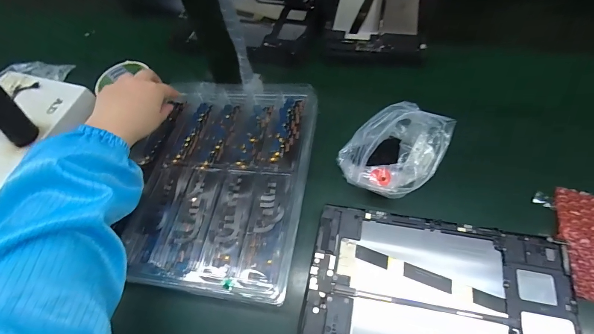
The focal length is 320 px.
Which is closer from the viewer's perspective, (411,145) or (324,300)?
(324,300)

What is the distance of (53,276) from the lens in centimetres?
24.2

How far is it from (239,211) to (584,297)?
0.357 m

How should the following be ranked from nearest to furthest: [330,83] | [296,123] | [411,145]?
1. [411,145]
2. [296,123]
3. [330,83]

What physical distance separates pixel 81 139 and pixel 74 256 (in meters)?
0.113

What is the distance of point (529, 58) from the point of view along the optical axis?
18.99 inches

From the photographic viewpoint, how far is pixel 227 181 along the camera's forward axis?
1.235 ft

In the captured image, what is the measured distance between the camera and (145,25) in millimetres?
1660

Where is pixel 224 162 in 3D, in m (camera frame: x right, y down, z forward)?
(-0.089, -0.005, 0.396)

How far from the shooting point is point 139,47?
1.680 metres

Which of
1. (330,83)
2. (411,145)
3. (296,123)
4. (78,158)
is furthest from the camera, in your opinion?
(330,83)

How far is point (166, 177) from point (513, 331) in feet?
1.290

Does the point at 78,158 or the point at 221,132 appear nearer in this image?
the point at 78,158

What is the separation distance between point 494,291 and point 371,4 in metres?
0.466

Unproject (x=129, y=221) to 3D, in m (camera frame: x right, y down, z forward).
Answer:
(-0.186, 0.060, 0.355)

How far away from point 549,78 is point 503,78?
0.064 metres

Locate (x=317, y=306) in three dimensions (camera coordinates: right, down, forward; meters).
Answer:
(0.020, 0.135, 0.308)

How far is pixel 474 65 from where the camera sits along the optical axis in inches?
19.55

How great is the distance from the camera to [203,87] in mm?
485

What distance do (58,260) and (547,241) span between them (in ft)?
1.443

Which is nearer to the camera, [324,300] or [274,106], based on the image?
[324,300]

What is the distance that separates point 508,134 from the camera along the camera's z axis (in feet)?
1.699

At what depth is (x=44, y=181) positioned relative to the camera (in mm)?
273
